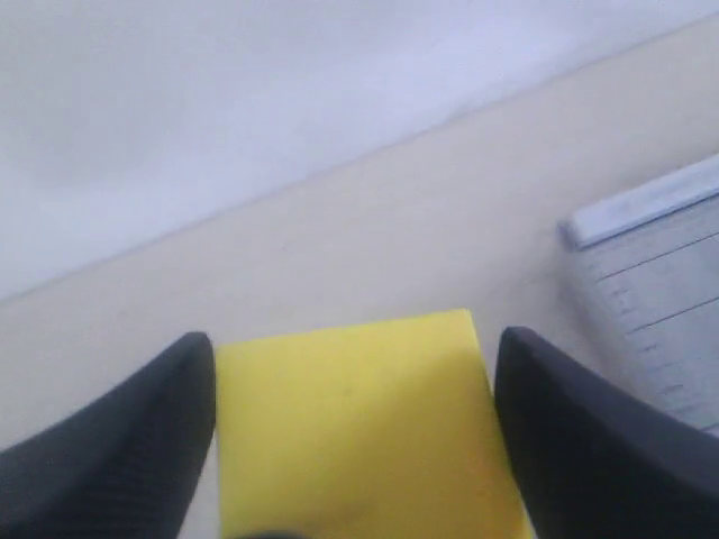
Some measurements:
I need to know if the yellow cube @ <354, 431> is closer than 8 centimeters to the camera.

nope

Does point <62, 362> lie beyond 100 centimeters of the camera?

nope

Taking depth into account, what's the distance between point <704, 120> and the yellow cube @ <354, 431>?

about 35.8 centimeters

